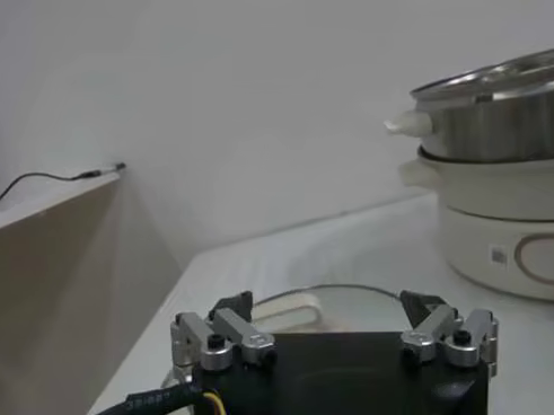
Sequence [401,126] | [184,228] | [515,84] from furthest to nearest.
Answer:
[184,228]
[401,126]
[515,84]

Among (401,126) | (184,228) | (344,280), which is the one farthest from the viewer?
(184,228)

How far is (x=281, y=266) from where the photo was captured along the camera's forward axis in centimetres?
60.0

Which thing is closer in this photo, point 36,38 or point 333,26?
point 333,26

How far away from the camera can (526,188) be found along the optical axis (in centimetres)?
30.1

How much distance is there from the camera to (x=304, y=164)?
28.80 inches

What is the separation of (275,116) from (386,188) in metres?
0.261

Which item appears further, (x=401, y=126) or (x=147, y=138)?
(x=147, y=138)

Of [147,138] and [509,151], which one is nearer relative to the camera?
[509,151]

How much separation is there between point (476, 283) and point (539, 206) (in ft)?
0.433

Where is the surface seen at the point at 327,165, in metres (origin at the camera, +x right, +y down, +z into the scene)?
(0.101, -0.083, 0.729)

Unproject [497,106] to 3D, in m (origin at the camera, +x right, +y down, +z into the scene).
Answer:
(0.183, -0.084, 0.293)

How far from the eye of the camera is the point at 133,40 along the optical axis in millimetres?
692

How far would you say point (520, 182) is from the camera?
0.989 feet

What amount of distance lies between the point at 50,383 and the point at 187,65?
0.812 meters

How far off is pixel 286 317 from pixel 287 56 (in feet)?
1.638

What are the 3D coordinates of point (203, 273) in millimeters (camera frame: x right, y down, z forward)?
(-128, 117, 668)

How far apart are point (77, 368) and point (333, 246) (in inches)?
27.80

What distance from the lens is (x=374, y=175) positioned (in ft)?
2.384

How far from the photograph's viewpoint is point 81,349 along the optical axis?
89.0 centimetres

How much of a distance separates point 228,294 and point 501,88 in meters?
0.436

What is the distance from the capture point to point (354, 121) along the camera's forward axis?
0.700m

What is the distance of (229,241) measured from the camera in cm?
78.9
